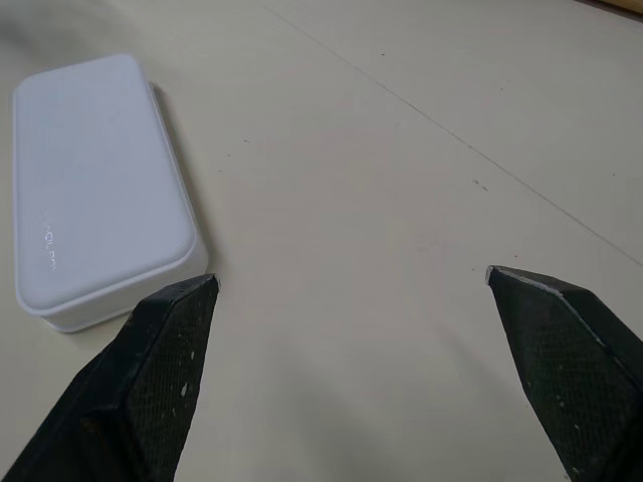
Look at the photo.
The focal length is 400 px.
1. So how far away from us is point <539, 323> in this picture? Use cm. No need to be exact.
I'd estimate 8 cm.
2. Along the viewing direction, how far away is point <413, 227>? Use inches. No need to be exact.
Roughly 9 in.
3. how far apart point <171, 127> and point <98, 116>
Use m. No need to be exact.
About 0.04 m, straight-line.
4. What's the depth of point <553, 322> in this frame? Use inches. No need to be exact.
The depth is 3 in.
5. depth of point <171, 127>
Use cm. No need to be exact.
Somewhere near 28 cm.
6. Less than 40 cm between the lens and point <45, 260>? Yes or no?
Yes
